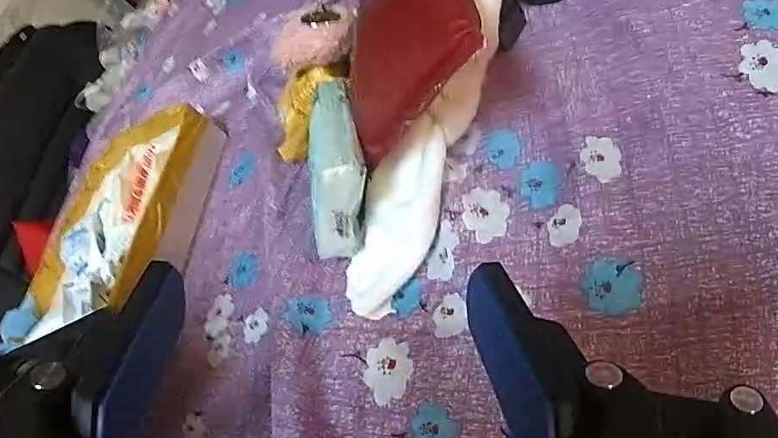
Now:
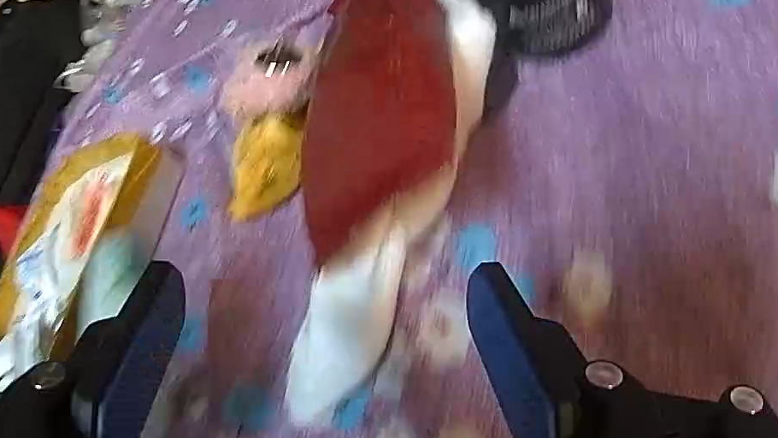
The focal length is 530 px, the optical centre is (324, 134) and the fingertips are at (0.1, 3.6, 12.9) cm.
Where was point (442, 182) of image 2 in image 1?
[471, 95]
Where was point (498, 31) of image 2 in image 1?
out of view
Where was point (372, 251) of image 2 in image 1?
[416, 154]
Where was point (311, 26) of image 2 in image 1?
[342, 1]
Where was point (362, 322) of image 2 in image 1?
[412, 212]
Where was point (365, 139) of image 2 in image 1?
[405, 62]
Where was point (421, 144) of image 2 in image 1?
[455, 53]
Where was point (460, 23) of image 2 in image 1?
out of view
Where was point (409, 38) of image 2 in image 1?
out of view
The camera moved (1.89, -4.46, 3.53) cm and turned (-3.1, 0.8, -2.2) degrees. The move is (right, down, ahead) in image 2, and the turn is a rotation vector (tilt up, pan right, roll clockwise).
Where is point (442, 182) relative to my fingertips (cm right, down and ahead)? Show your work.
In image 1: (471, 95)
Lens distortion: small
Without the rotation = (471, 95) rotated by (3.1, -0.8, 2.2) degrees = (466, 72)
Shift in y = 72 - 182 = -110 px
Pixels from centre = 72 - 134 = -62 px
Depth = (focal length · move down - pixels from centre · move ahead) / shift = (530 · (-4.46) - (-62) · 3.53) / (-110) = (-2363.8 - (-218.86)) / (-110) = -2144.94 / (-110) = 19.5 cm
Right of the camera = (x - centre x) · depth / focal length = (442 - 324) · 19.5 / 530 = 4.3 cm
Down from the camera = (y - centre y) · depth / focal length = (182 - 134) · 19.5 / 530 = 1.8 cm
From the fingertips = (right, down, depth) - fingertips = (4.3, 1.8, 19.5) - (0.1, 3.6, 12.9) = (4.2, -1.8, 6.6) cm
Would closing now pinch that exact spot? no
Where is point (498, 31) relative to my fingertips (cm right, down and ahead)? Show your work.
In image 1: out of view, so can't triangulate
Estimated depth ≈ 20.1 cm
Right of the camera ≈ 7.0 cm
Down from the camera ≈ -4.1 cm
From the fingertips = (right, down, depth) - fingertips = (7.0, -4.1, 20.1) - (0.1, 3.6, 12.9) = (6.9, -7.7, 7.2) cm
Would closing now pinch that exact spot? no
